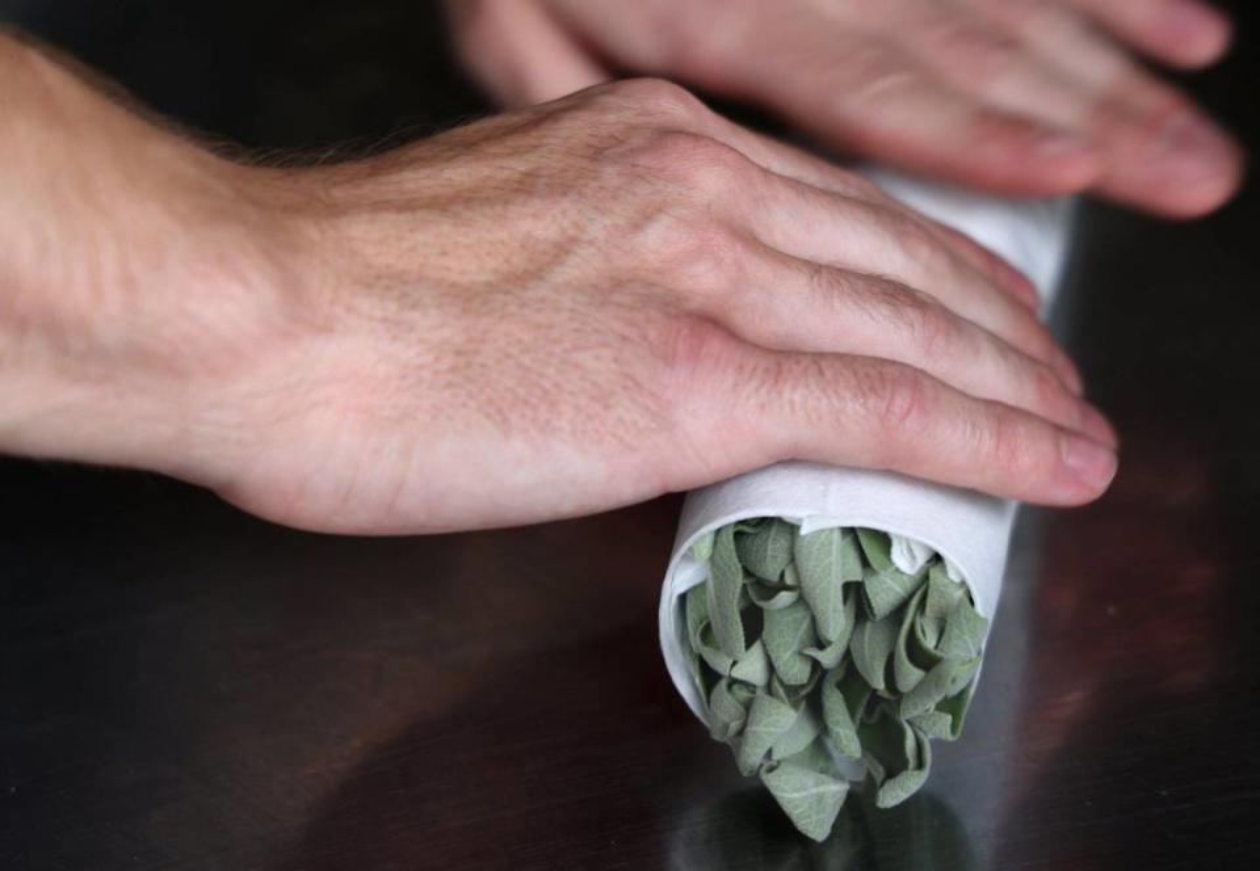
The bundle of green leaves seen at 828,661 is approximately 5.7 cm in width.
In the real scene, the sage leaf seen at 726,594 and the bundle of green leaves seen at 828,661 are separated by 2.2 cm, point to point.
